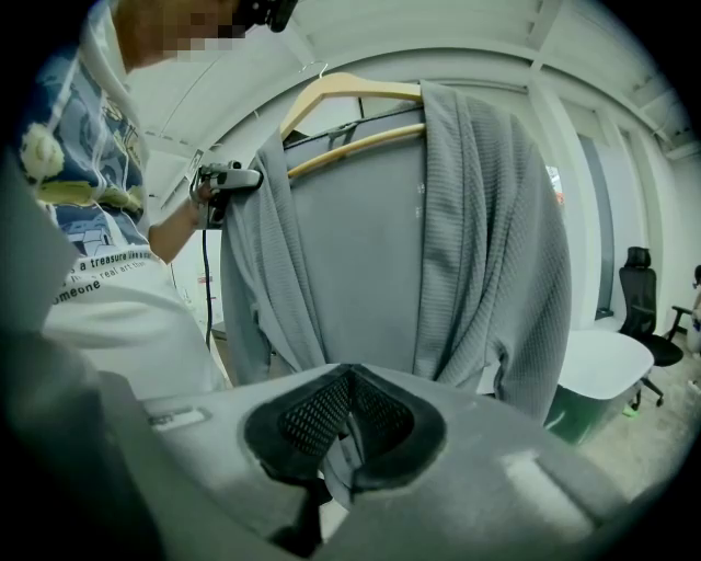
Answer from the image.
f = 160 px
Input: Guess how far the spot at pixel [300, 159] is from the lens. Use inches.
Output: 7.0 inches
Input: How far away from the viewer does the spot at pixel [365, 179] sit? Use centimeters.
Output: 15.4 centimeters
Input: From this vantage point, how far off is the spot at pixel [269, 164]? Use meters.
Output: 0.182 meters
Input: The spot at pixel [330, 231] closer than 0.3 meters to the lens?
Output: yes
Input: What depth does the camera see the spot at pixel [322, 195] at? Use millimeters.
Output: 175 millimeters
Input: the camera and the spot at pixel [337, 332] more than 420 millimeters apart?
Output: no
